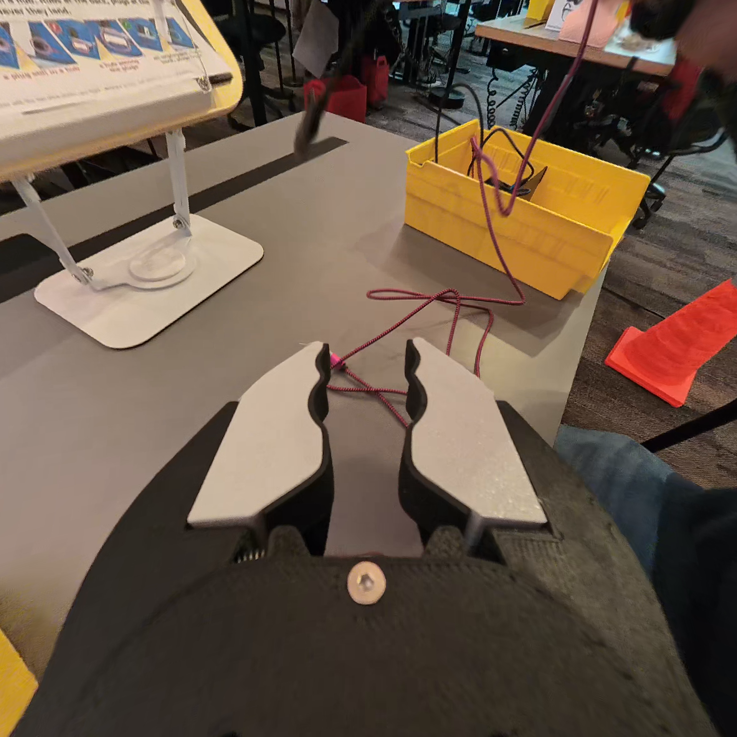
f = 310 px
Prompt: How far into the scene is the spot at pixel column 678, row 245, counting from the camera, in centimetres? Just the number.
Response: 193.7

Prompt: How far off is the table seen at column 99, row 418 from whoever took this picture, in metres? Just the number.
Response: 0.278

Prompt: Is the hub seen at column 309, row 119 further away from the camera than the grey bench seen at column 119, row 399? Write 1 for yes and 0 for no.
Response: 0

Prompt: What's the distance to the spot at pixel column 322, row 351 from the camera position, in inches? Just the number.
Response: 4.6

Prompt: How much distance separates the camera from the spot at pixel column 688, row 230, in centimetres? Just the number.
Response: 205.9

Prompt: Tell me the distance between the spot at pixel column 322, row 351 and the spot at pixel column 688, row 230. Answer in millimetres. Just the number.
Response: 3038

